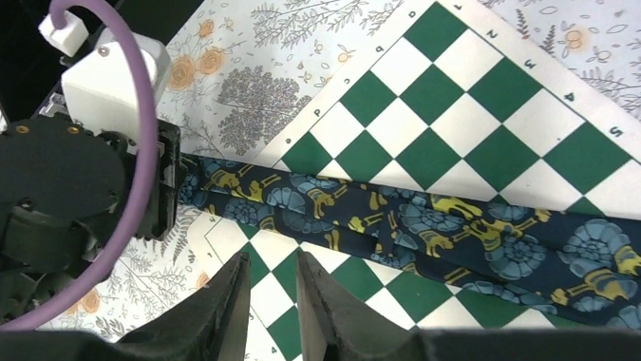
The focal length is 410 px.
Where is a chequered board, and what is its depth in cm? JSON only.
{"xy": [450, 115], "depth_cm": 32.3}
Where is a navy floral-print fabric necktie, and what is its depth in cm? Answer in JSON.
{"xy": [576, 265], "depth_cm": 27.0}
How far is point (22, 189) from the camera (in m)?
0.167
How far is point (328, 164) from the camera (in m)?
0.365
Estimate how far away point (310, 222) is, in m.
0.358
